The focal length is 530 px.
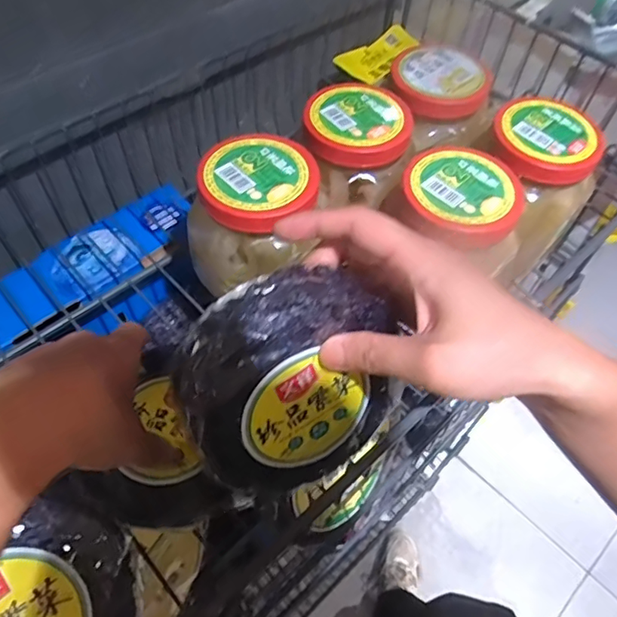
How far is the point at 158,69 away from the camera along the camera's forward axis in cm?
54.8

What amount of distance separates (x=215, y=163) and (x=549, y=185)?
259 mm

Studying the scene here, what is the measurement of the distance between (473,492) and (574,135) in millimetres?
1323

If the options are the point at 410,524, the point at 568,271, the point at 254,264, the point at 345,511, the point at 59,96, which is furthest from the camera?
the point at 410,524

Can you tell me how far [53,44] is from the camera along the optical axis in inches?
18.84

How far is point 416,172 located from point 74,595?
0.344 m

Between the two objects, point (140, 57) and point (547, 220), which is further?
point (140, 57)

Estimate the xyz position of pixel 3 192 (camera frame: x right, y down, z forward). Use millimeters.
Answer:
(-302, -114, 522)

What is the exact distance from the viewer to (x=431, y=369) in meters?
0.262

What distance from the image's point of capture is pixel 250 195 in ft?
1.213

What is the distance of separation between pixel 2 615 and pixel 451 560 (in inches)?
55.36

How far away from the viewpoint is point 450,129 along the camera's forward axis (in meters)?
0.462

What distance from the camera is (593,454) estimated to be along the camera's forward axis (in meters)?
0.310

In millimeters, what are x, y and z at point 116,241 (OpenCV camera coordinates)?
(-203, -71, 558)

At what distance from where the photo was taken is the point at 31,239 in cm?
57.9

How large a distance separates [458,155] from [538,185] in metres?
0.078

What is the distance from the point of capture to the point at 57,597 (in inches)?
11.03

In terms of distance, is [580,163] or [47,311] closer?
[580,163]

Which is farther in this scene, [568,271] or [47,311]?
[568,271]

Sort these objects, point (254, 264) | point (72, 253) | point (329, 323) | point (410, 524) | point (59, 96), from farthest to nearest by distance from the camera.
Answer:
point (410, 524) → point (72, 253) → point (59, 96) → point (254, 264) → point (329, 323)

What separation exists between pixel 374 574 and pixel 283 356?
1321 millimetres

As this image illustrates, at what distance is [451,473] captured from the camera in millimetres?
1560

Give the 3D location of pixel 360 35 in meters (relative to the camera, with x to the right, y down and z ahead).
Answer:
(0.071, -0.375, 0.726)
